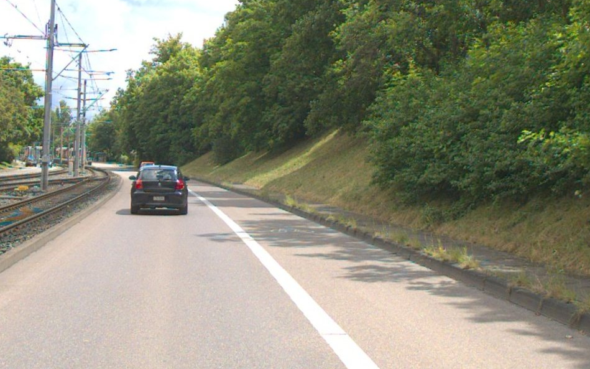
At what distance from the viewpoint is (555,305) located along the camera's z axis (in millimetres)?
10601

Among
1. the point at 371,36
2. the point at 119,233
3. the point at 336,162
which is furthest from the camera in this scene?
the point at 336,162

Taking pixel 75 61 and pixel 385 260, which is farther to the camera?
pixel 75 61

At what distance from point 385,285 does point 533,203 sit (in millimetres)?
6234

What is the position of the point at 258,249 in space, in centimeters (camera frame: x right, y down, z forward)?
(-66, 112, 1816)

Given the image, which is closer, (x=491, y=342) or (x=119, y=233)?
(x=491, y=342)

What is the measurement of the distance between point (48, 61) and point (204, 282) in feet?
132

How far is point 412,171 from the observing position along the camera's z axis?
2362 centimetres

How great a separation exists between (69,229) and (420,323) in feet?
44.7

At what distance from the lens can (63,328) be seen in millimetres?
9241

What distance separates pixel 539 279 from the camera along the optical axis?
1162 centimetres

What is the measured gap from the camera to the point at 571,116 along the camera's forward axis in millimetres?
16564

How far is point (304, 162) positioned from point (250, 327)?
49.2 meters

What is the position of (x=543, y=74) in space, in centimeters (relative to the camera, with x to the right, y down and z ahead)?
(421, -180, 1745)

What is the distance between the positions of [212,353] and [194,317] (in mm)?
1761

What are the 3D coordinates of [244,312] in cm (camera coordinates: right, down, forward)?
(-54, 129, 1068)

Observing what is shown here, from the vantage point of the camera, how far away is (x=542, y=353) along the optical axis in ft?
28.2

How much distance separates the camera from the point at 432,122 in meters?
22.8

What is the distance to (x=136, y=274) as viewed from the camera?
45.3 ft

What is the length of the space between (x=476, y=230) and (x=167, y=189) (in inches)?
478

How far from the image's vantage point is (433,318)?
10.3 meters

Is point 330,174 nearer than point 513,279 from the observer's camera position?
No

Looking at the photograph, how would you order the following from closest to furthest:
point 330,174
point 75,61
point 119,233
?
1. point 119,233
2. point 330,174
3. point 75,61
